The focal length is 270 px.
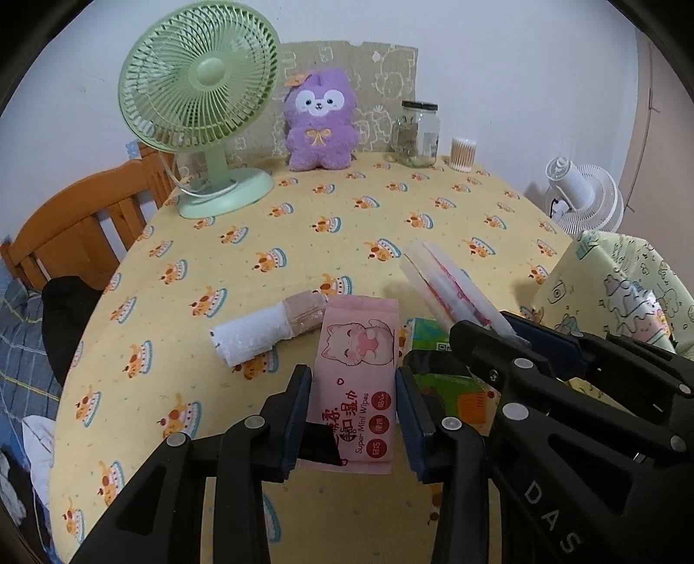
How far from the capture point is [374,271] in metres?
0.25

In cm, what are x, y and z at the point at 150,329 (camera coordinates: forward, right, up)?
(20.0, -18.9, -2.5)

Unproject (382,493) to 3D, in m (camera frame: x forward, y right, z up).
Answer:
(0.122, 0.018, -0.107)

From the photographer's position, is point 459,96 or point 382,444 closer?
point 382,444

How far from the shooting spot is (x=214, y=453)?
6.4 centimetres

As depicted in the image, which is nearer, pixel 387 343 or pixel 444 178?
pixel 387 343

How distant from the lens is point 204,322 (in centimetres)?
20.7

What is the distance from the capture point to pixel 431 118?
1.338 ft

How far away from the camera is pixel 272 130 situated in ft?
1.55

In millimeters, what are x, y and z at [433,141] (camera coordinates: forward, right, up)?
(441, 165, 322)

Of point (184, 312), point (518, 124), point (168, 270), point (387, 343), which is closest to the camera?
point (387, 343)

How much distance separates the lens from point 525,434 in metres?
0.04

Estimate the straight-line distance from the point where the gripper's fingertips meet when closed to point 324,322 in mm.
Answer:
28

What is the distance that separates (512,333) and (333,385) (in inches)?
3.43

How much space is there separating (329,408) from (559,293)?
19.1 centimetres

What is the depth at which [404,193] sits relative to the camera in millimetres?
379

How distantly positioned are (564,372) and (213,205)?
43.5cm

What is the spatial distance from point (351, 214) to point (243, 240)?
0.14 m

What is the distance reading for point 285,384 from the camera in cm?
17.2

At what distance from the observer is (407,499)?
0.12 metres

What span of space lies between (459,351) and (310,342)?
0.11m

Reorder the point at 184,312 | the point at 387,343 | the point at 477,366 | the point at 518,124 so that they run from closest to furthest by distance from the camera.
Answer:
the point at 477,366, the point at 387,343, the point at 184,312, the point at 518,124

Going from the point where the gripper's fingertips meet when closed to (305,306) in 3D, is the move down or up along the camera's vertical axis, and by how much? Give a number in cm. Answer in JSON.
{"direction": "up", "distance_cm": 3.2}

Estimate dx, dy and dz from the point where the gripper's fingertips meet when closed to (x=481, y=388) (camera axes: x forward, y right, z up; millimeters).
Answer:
(12, 79, -17)

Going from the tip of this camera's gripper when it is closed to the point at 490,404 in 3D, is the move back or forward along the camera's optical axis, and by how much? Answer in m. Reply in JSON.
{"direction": "forward", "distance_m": 0.026}

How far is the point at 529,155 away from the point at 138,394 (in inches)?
39.01

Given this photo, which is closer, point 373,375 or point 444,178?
point 373,375
